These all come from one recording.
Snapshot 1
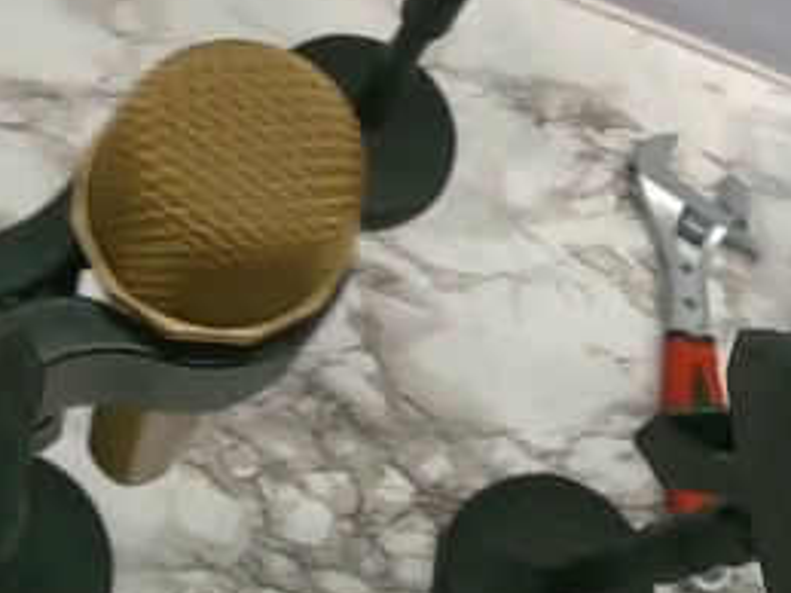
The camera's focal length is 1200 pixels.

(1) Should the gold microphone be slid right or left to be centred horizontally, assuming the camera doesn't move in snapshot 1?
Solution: Right
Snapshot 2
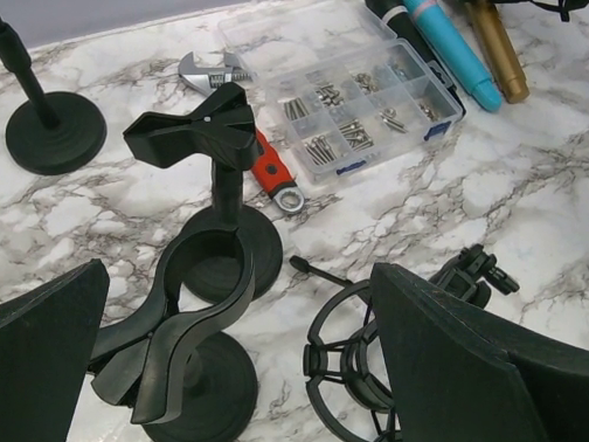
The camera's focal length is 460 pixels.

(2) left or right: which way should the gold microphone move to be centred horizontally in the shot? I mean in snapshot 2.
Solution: Left
